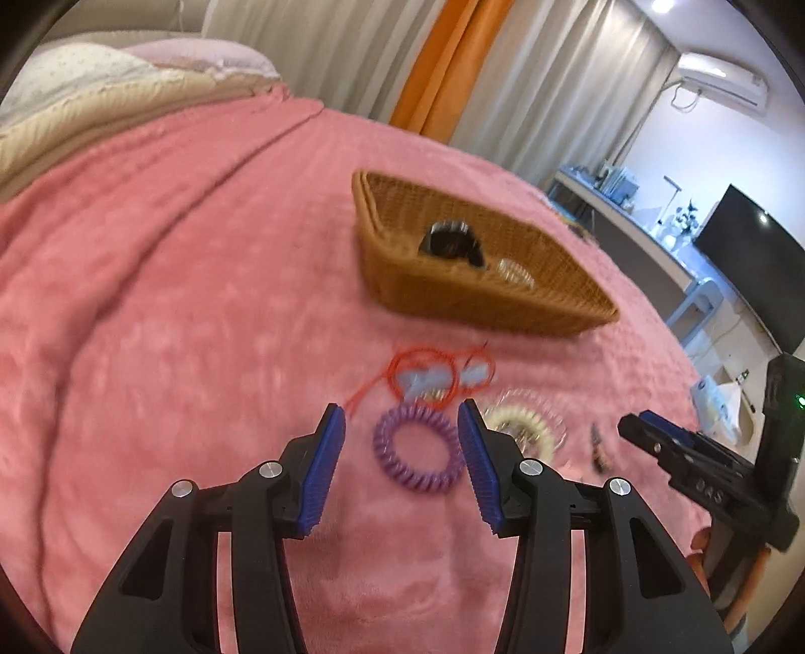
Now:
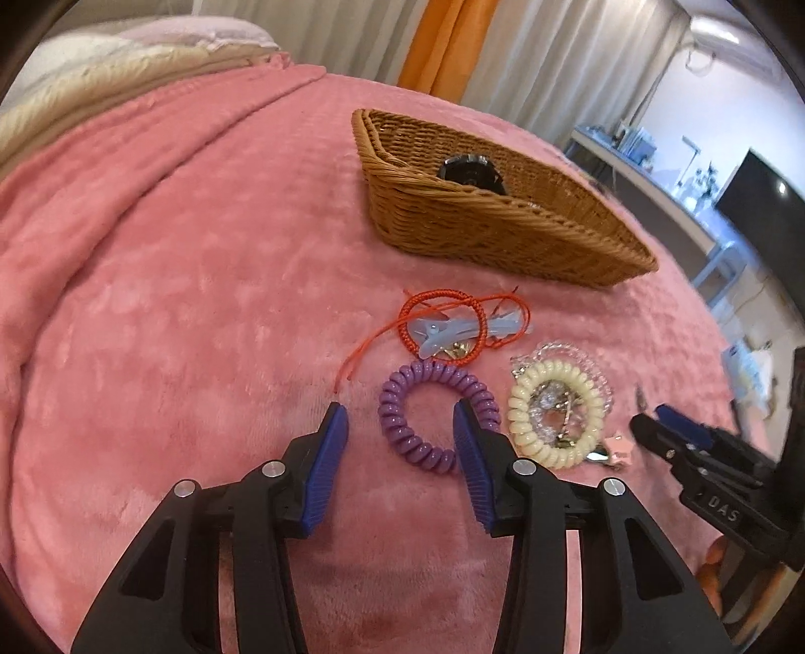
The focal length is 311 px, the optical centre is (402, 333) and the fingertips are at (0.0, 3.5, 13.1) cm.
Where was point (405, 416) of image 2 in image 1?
[394, 447]
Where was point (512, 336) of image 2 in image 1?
[480, 385]
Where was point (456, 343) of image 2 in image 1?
[434, 390]
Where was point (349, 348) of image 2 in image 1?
[349, 392]
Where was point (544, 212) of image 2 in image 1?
[514, 277]
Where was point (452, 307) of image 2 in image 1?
[431, 361]
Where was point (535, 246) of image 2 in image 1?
[504, 307]
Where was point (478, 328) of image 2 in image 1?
[451, 378]
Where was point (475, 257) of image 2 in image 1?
[453, 315]
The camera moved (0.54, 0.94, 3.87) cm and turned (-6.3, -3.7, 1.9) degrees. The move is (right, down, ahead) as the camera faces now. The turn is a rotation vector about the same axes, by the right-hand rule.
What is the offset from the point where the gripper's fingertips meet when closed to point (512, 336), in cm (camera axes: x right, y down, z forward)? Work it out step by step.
Match in image 1: (480, 385)
Lens distortion: too large to triangulate
Estimated depth ≈ 16.9 cm
Right of the camera ≈ 6.3 cm
Down from the camera ≈ 0.2 cm
From the fingertips = (right, down, depth) - fingertips = (6.3, 0.2, 16.9) - (0.0, 3.5, 13.1) = (6.3, -3.3, 3.8) cm
Would closing now pinch that exact spot? no
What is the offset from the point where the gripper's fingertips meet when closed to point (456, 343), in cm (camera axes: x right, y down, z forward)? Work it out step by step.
Match in image 1: (434, 390)
Lens distortion: too large to triangulate
Estimated depth ≈ 15.1 cm
Right of the camera = (x - centre x) * depth / focal length = (456 - 402) * 15.1 / 311 = 2.6 cm
Down from the camera = (y - centre y) * depth / focal length = (343 - 333) * 15.1 / 311 = 0.5 cm
From the fingertips = (right, down, depth) - fingertips = (2.6, 0.5, 15.1) - (0.0, 3.5, 13.1) = (2.6, -3.0, 2.0) cm
Would closing now pinch that exact spot? no
